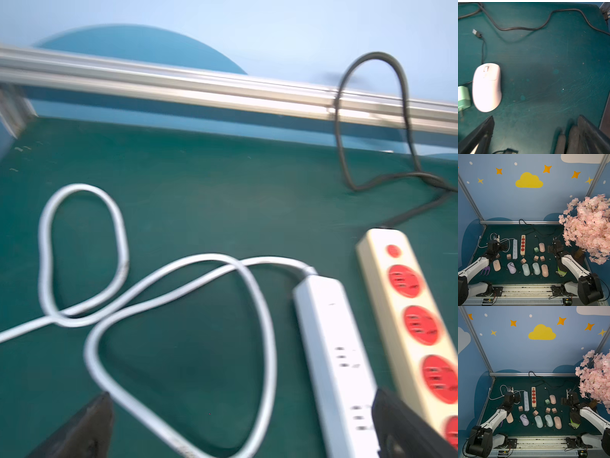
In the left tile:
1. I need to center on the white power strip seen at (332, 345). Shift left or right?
right
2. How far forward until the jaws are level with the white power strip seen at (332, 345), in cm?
9.4 cm
